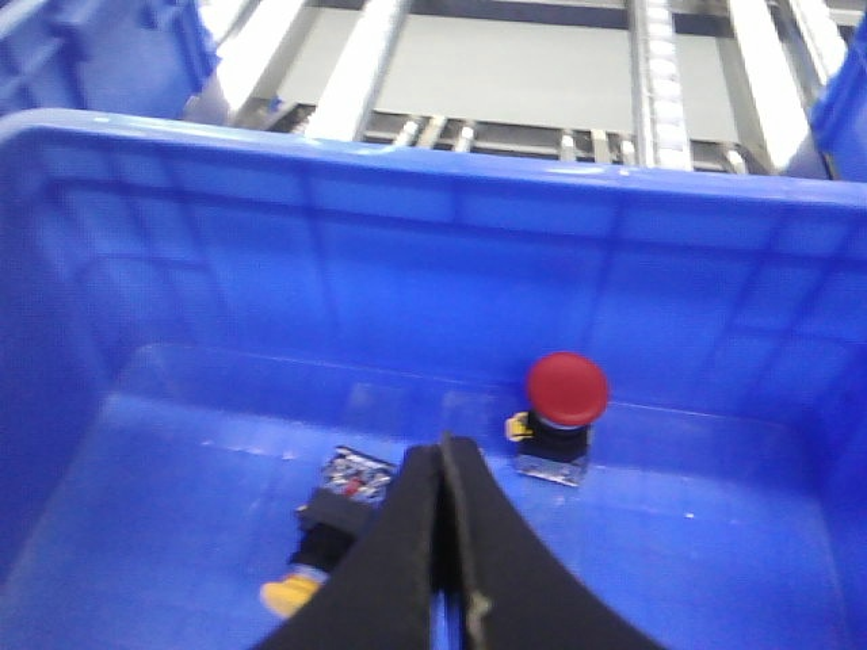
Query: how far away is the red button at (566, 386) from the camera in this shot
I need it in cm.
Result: 29.6 cm
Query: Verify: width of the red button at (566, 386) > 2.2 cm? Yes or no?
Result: Yes
